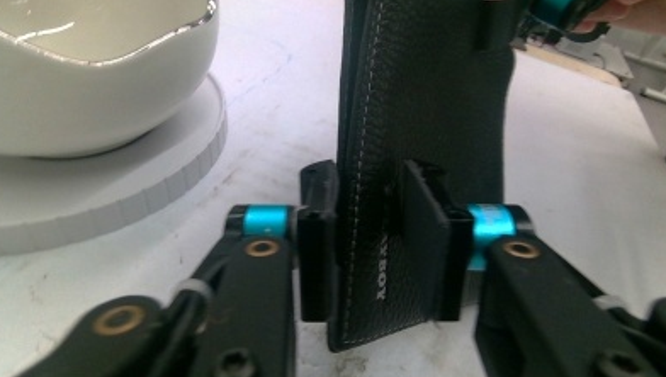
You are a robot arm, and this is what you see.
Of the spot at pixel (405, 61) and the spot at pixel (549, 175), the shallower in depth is the spot at pixel (405, 61).
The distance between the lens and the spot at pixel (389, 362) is 13.3 cm.
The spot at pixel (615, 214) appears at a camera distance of 22.5 cm.
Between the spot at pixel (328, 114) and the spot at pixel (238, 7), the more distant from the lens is the spot at pixel (238, 7).
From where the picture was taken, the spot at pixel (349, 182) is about 10.0 cm away.
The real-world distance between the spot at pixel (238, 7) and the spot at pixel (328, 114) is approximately 18.8 cm.
